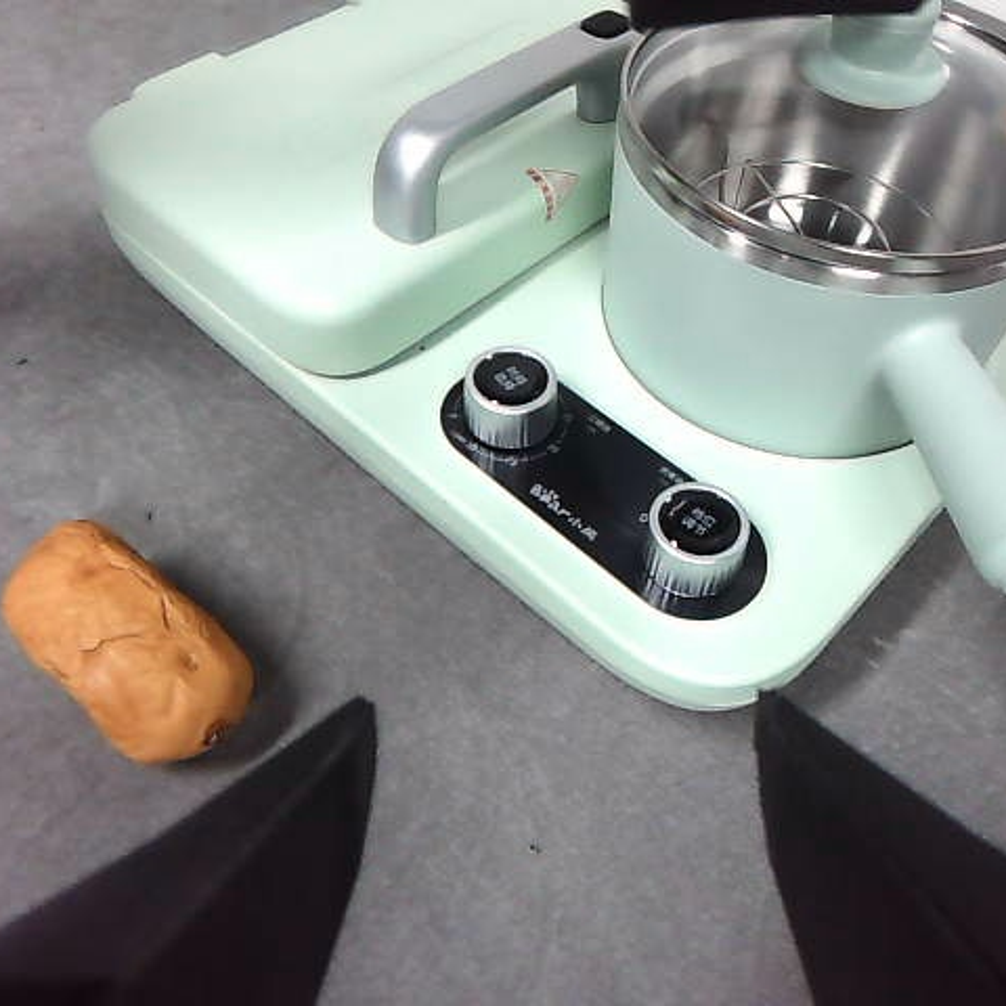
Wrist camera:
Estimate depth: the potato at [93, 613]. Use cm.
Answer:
~29.9 centimeters
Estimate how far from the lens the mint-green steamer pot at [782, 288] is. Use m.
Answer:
~0.289 meters
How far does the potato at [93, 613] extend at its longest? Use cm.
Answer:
~9.0 centimeters
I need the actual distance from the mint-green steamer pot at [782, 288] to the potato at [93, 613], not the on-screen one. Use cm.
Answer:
~23.7 centimeters
